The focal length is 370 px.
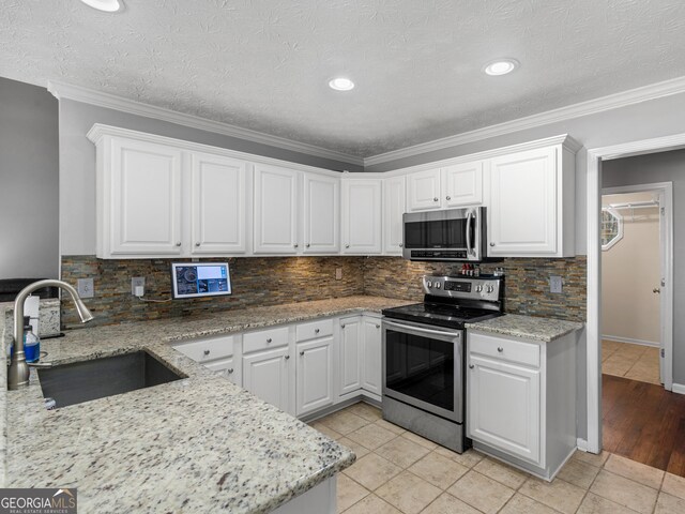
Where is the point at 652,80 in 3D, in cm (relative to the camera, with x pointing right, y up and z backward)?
(194, 110, -235)

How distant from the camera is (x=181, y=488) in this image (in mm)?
778

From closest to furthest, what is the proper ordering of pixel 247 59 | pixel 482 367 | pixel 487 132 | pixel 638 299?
pixel 247 59 < pixel 482 367 < pixel 487 132 < pixel 638 299

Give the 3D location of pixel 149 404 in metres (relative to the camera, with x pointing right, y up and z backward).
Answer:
(-0.64, -0.48, -1.23)

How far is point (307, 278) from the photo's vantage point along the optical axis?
3832mm

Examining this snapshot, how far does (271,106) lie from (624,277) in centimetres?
559

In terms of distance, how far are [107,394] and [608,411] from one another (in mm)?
3896

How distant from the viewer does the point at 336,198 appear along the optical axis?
12.0ft

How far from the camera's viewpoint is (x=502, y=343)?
250cm

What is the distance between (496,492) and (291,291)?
2.29 metres

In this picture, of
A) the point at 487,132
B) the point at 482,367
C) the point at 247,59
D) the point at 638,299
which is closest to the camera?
the point at 247,59

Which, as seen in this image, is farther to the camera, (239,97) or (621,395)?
(621,395)

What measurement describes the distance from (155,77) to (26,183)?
163cm

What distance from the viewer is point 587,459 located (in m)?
2.60

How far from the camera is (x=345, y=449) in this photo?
0.96m

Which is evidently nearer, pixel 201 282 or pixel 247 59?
pixel 247 59

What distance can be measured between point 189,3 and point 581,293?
2968 mm

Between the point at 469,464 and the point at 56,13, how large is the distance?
11.2ft

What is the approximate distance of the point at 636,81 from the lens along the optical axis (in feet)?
7.74

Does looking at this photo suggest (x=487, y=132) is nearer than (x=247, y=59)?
No

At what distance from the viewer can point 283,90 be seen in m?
2.51

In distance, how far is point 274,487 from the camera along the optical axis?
79 centimetres

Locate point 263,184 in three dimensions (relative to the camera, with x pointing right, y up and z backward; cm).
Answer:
(-65, 60, -309)
